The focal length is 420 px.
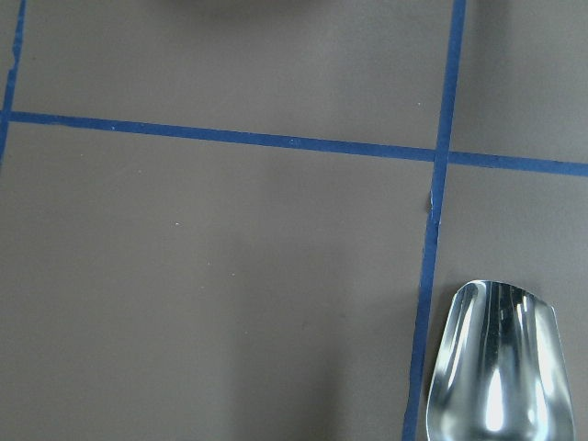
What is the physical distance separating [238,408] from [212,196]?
0.179 metres

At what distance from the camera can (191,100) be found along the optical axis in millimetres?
376

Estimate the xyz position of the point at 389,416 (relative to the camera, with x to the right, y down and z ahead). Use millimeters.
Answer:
(74, 156, 335)

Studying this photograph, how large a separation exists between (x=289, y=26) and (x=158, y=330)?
0.286 meters

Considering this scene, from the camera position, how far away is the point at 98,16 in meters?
0.395

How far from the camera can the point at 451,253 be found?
336mm

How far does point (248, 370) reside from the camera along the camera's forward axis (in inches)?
13.90

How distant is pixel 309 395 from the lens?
1.131 ft

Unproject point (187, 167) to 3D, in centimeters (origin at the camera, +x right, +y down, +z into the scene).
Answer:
(-9.4, -4.5, 37.2)

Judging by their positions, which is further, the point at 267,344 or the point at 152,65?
the point at 152,65

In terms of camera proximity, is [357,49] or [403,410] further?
[357,49]

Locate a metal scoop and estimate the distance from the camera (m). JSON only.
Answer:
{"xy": [496, 368], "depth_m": 0.311}

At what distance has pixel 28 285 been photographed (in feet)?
1.268

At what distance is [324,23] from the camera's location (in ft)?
1.192

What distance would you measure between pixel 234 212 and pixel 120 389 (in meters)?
0.182

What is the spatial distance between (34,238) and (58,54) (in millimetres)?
173

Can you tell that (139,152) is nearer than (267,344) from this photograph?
No

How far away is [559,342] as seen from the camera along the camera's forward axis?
31.1 centimetres
